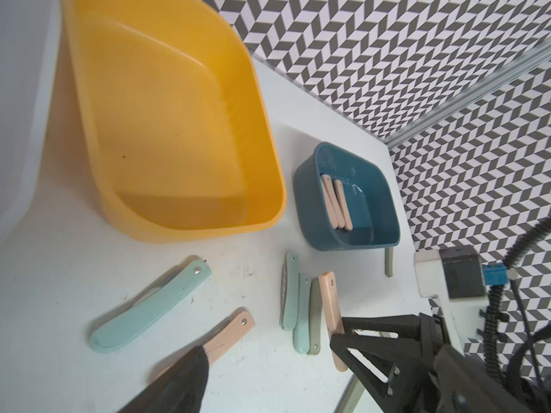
How far into the scene is point (128,27), counting from the camera in inches? Leave out the unit.
Answer: 11.1
In this image, which is closer: point (46,265) or point (173,75)?
Answer: point (46,265)
Tell me the distance from the camera to point (237,252). Use inches. Leave out the unit.
Answer: 11.3
Is point (317,271) farther from the camera than point (103,387)? Return a boolean.
Answer: true
